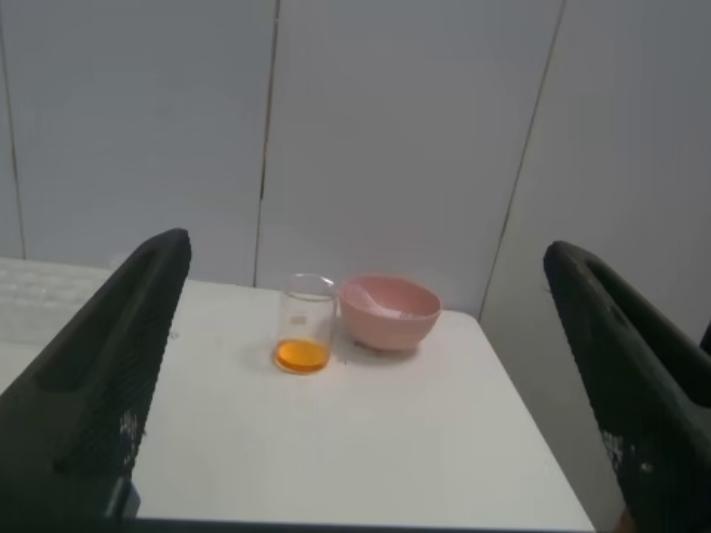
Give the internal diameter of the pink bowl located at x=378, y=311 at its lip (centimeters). 14.3 centimeters
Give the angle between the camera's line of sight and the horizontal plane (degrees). 20°
